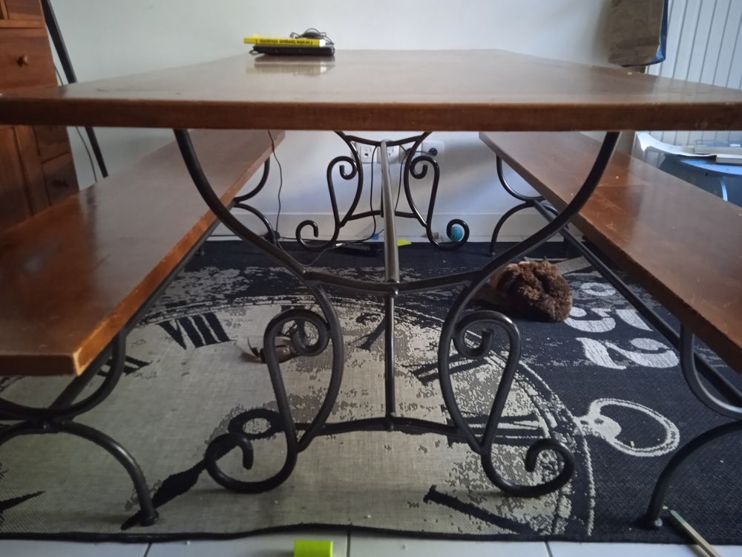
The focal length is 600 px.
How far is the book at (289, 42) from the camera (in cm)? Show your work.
Edges: (243, 40), (326, 43)
Actual size: about 26.4 cm
Size in the image = sqrt((326 - 243)^2 + (43 - 40)^2) = 83 px
Depth = focal length * actual size / size in the image = 600 * 26.4 / 83 = 190.8 cm
